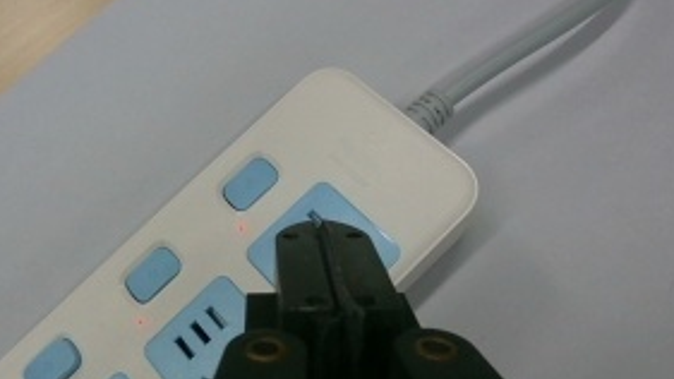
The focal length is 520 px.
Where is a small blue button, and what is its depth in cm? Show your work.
Position in the image: (255, 178)
Edge pixels: (229, 203), (270, 166)
Span in the image = sqrt((270 - 229)**2 + (203 - 166)**2) = 55 px
Actual span ~ 1.8 cm
Distance from the camera = focal length * actual span / span in the image = 520 * 1.8 / 55 = 17.0 cm
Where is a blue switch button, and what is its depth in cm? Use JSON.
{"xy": [53, 363], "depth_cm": 15.9}
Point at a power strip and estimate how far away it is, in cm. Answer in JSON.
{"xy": [334, 159], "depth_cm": 16.4}
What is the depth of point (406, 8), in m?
0.21
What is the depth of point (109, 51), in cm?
23.8
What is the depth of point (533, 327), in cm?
16.8
